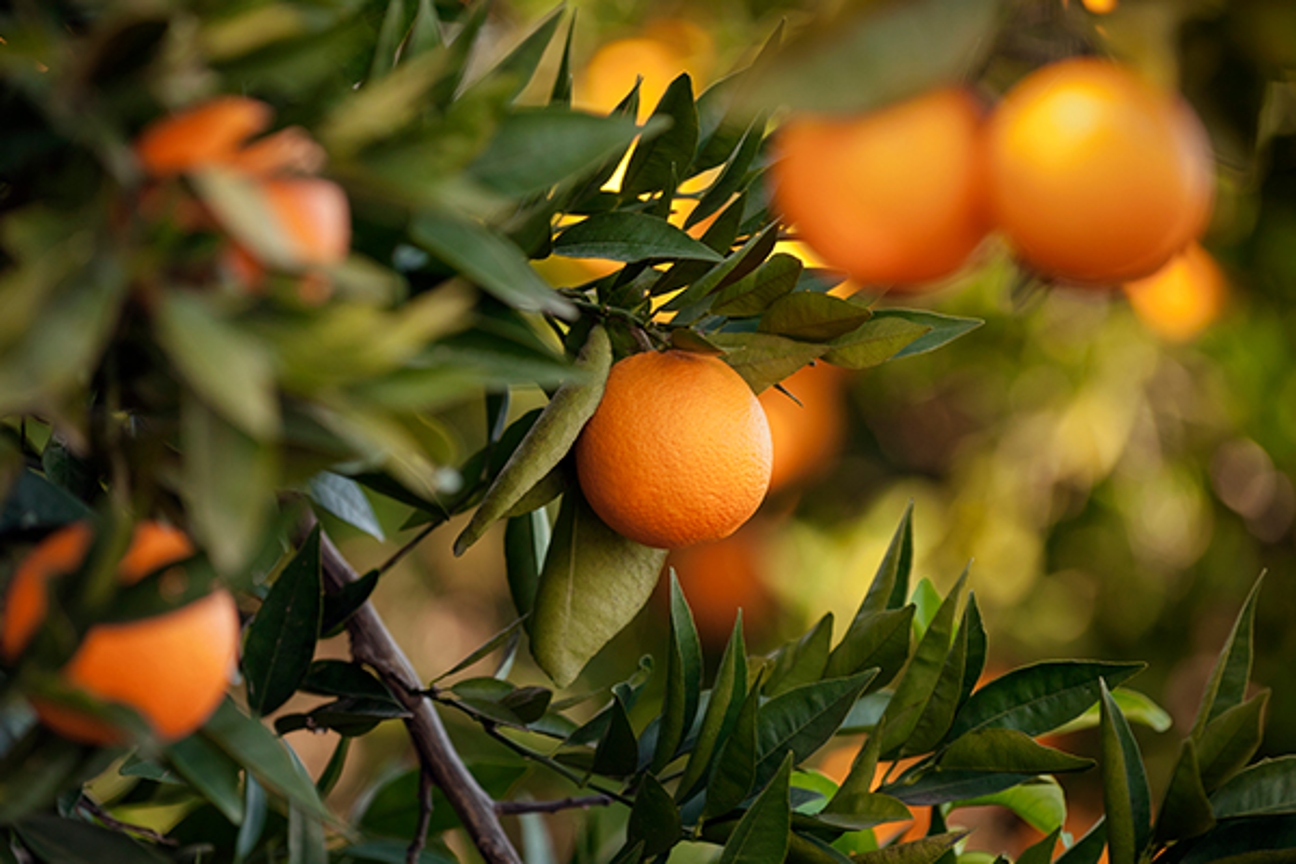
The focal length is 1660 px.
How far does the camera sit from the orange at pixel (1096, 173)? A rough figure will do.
Roughly 49 cm.
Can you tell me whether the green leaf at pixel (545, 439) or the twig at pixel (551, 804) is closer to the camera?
The green leaf.
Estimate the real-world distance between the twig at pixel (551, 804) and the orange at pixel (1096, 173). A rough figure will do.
Roughly 40 cm.
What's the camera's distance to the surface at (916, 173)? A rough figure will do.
Roughly 49 cm.
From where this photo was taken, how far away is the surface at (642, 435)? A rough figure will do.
Roughly 65 cm.
